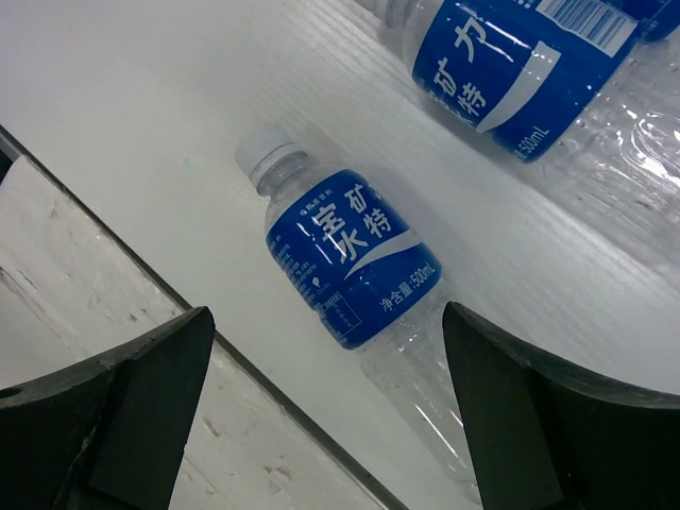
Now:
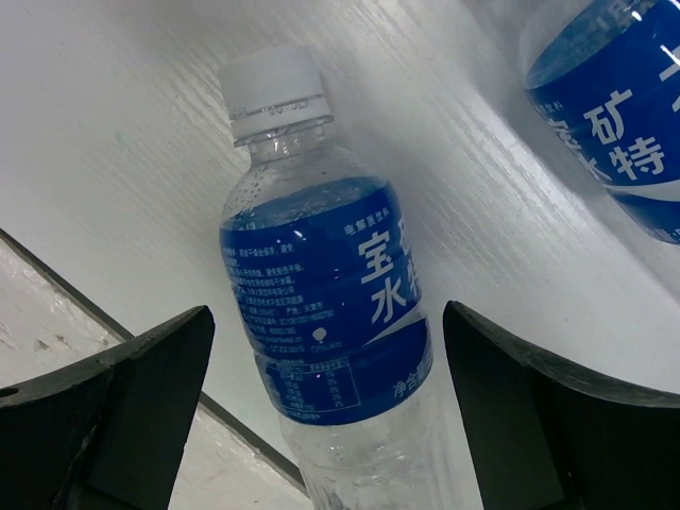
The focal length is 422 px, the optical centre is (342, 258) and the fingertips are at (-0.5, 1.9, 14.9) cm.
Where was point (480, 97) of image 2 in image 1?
[406, 100]
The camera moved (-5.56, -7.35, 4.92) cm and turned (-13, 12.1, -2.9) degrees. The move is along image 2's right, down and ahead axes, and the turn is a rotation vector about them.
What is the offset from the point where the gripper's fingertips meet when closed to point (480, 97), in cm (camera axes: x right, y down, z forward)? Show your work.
Same point in image 1: (406, 100)
Lens distortion: small
Corrected for the turn = (406, 100) rotated by (13, -12.1, 2.9) degrees = (330, -17)
Disparity in x = 330 - 480 = -150 px
Pixels from centre = 330 - 342 = -12 px
Depth = (focal length * move right - pixels from centre * move ahead) / disparity = (422 * (-5.56) - (-12) * 4.92) / (-150) = (-2346.32 - (-59.04)) / (-150) = -2287.28 / (-150) = 15.2 cm
Right of the camera = (x - centre x) * depth / focal length = (480 - 342) * 15.2 / 422 = 5.0 cm
Down from the camera = (y - centre y) * depth / focal length = (97 - 258) * 15.2 / 422 = -5.8 cm
From the fingertips = (right, down, depth) - fingertips = (5.0, -5.8, 15.2) - (-0.5, 1.9, 14.9) = (5.5, -7.7, 0.3) cm
Would the fingertips close on that exact spot? no
